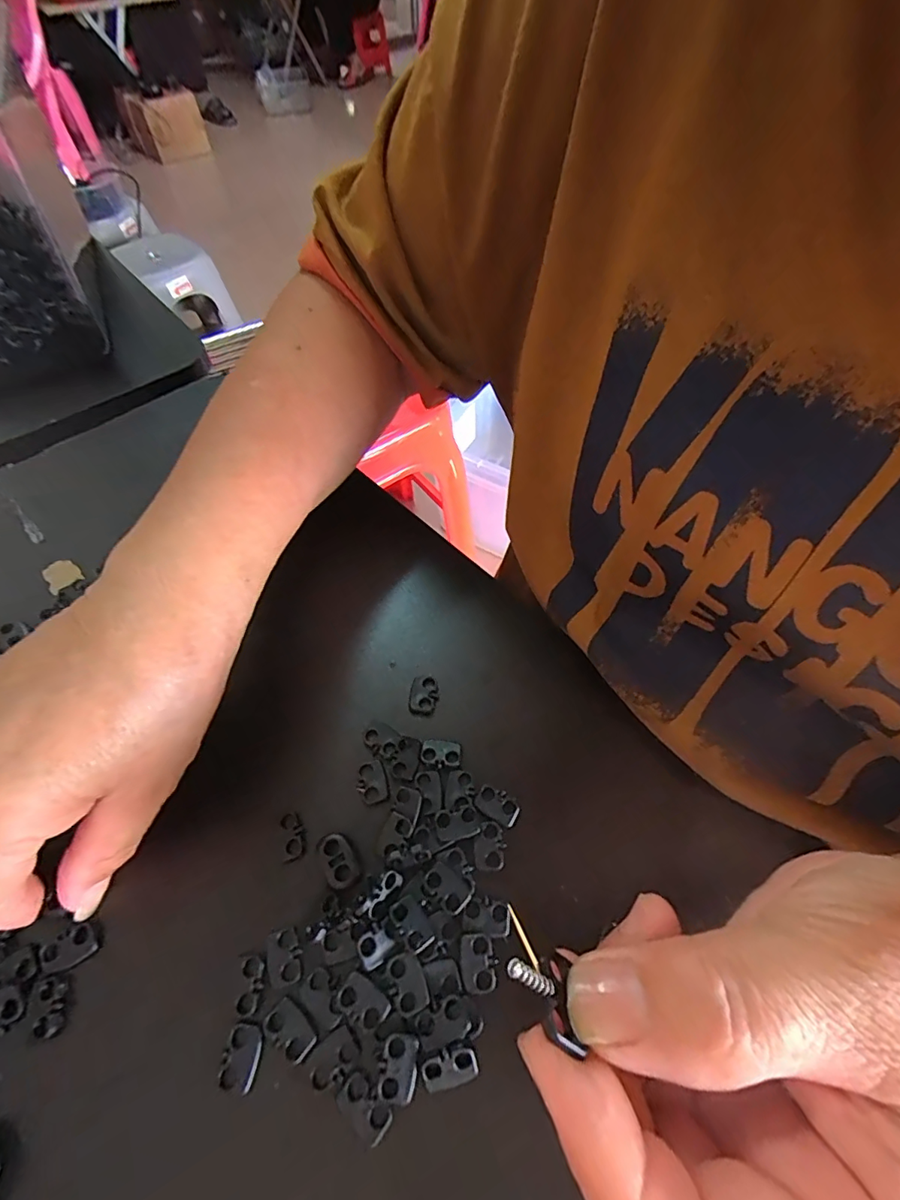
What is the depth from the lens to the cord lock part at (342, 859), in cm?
19.4
